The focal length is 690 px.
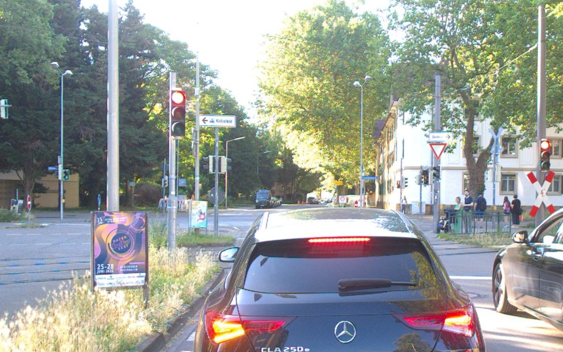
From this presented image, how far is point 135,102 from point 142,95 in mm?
1186

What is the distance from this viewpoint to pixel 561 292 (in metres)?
6.70

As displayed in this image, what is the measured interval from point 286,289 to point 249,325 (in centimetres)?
27

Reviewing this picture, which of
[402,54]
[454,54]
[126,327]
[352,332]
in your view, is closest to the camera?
[352,332]

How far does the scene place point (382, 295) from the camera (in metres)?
3.71

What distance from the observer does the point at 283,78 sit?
214ft

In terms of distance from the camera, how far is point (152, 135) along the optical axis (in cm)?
6269

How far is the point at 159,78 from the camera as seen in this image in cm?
6376

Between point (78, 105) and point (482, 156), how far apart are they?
31279 mm

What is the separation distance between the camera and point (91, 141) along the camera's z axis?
2218 inches

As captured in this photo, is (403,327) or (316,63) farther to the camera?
(316,63)

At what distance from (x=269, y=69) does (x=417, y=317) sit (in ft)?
211

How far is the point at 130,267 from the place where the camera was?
8.40 m

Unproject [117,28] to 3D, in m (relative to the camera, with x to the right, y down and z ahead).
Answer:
(-1.95, -1.67, 8.49)

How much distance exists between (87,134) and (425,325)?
55547mm

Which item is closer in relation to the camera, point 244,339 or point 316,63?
point 244,339

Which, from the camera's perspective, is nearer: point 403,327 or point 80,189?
point 403,327

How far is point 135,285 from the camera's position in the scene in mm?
8403

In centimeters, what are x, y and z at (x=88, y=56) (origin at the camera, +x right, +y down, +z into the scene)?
(-1640, -966, 6069)

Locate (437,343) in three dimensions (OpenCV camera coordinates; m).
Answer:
(0.83, 0.85, 3.62)

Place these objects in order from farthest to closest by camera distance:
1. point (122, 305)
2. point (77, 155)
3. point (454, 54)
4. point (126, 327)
point (77, 155) > point (454, 54) > point (122, 305) > point (126, 327)

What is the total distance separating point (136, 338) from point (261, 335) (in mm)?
3442

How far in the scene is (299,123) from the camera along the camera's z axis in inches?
2548
